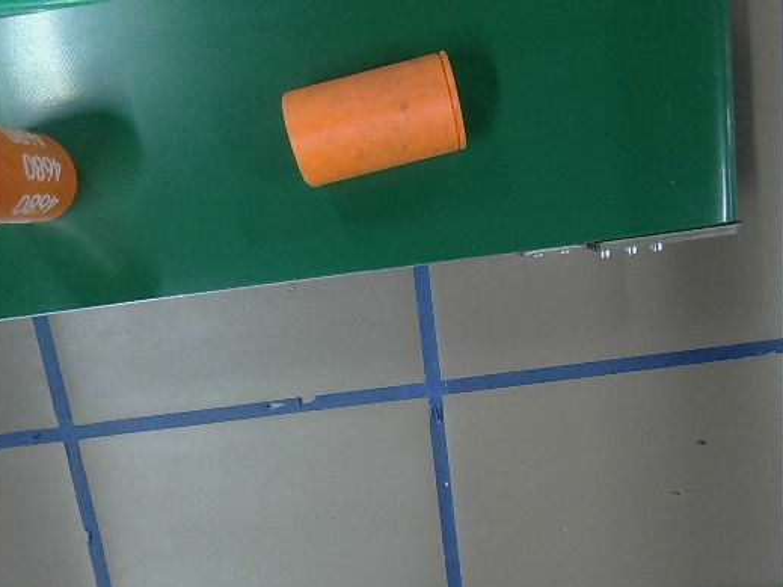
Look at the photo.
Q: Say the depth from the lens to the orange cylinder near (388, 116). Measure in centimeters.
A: About 32.9 cm.
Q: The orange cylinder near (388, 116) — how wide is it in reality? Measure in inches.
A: About 1.8 in.
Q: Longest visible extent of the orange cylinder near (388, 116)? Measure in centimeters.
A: About 8.2 cm.
